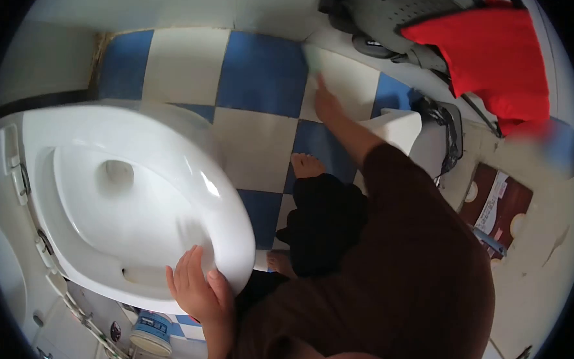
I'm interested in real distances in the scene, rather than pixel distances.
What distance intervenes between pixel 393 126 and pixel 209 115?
0.509 meters

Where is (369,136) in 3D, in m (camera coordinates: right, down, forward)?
(0.170, -0.087, 0.379)

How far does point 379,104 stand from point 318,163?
0.300 m

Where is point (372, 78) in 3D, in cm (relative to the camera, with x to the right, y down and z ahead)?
(28.6, -33.4, 56.1)

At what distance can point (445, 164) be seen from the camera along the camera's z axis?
0.576 m

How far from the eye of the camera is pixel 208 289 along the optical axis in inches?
9.22

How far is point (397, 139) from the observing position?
0.470 m

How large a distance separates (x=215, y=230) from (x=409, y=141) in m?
0.537

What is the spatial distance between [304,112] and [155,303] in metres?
0.621

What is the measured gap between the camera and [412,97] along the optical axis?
0.604 metres

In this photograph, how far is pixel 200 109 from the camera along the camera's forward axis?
0.502 m

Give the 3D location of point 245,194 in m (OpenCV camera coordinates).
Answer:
(-0.131, 0.049, 0.628)

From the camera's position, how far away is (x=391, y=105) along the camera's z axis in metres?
0.606

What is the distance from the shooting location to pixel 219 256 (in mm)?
237

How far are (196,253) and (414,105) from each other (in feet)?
2.672

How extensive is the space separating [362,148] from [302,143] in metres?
0.258

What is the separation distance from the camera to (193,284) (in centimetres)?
23.3

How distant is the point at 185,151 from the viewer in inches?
7.05
